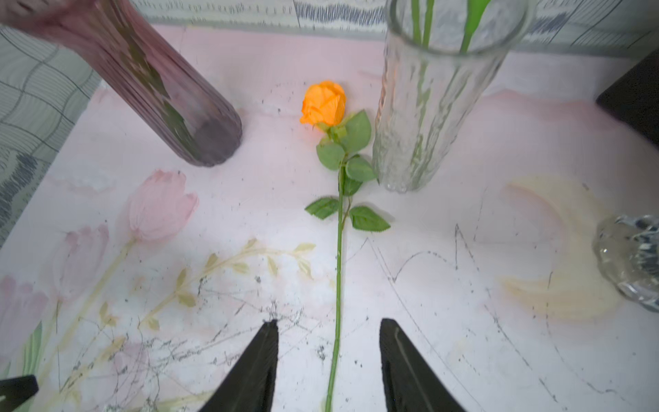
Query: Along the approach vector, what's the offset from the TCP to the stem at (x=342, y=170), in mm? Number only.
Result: 233
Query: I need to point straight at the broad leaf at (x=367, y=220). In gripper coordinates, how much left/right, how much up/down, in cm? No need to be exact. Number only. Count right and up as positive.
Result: 5, -6
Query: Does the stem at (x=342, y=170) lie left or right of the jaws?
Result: right
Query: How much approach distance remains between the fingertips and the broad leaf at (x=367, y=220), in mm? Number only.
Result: 177
